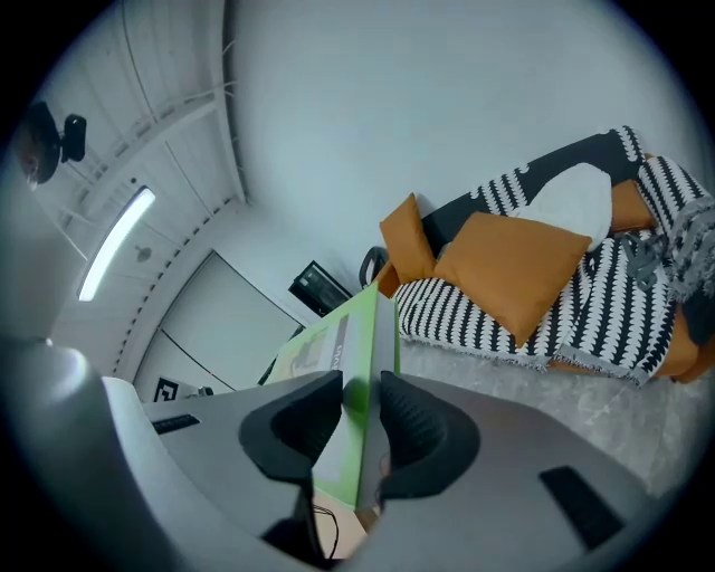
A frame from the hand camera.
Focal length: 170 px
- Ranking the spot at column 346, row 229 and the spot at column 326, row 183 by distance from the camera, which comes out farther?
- the spot at column 346, row 229
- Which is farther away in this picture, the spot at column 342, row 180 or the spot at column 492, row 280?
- the spot at column 342, row 180
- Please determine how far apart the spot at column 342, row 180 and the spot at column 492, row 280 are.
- 1.25 m
